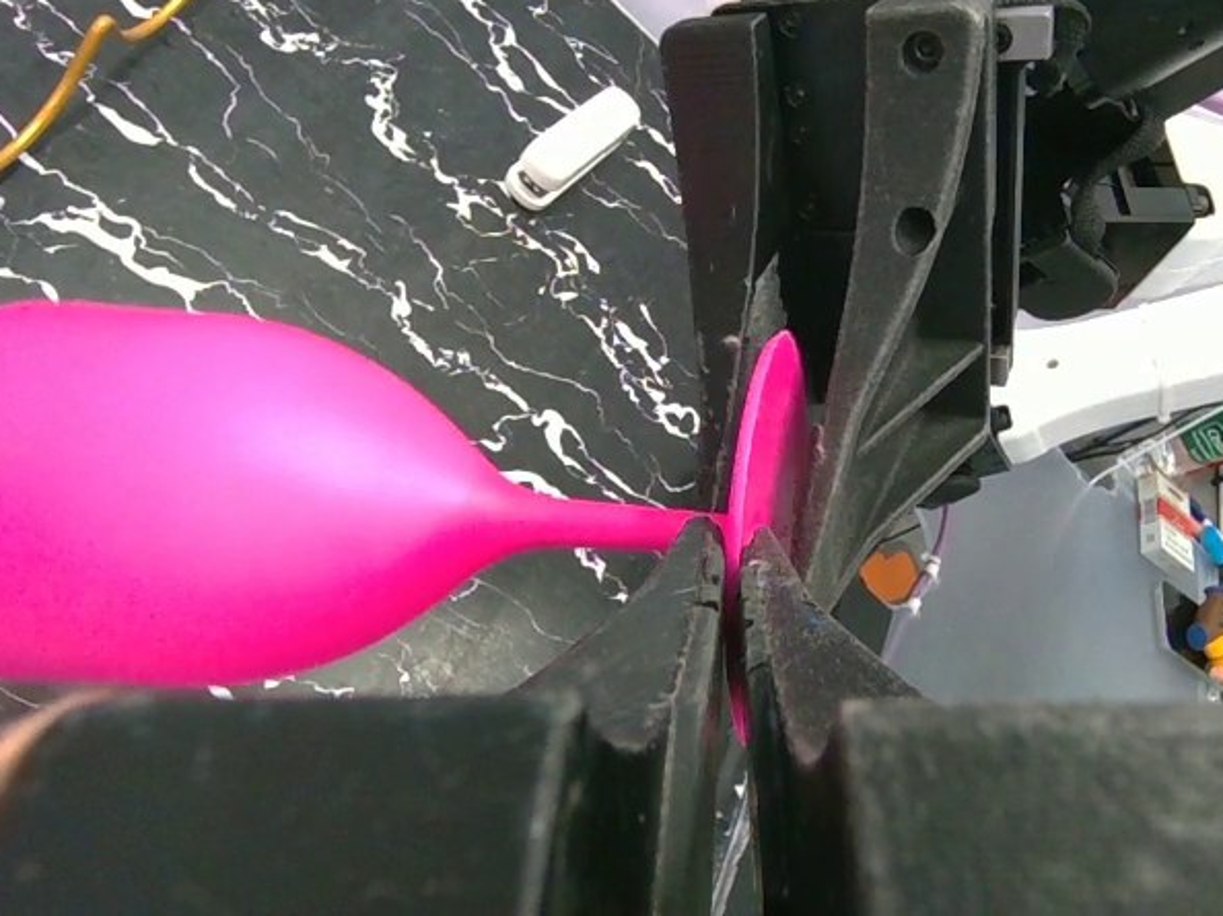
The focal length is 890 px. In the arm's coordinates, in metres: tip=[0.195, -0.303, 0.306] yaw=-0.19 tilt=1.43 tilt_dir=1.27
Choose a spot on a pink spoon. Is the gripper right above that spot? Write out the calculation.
Pink spoon: at (134, 495)
Where the gripper would land: (275, 758)
Gap right in the picture ≈ -0.081 m
Gap up in the picture ≈ 0.005 m
Picture right, in the arm's axes = (cos(yaw), sin(yaw)) = (cos(-0.19), sin(-0.19)) = (0.982, -0.189)
Picture up, in the arm's axes = (-sin(yaw), cos(yaw)) = (0.189, 0.982)
Move = gap right · picture right + gap up · picture up = -0.081 · (0.982, -0.189) + 0.005 · (0.189, 0.982) = (-0.079, 0.020) m
Target = tip + move = (0.195, -0.303) + (-0.079, 0.020) = (0.116, -0.283) m
Length of the move = √((-0.079)² + 0.020²) = 0.081 m
Lined up (within 0.02 m)? 0.081 ≥ 0.02, so no
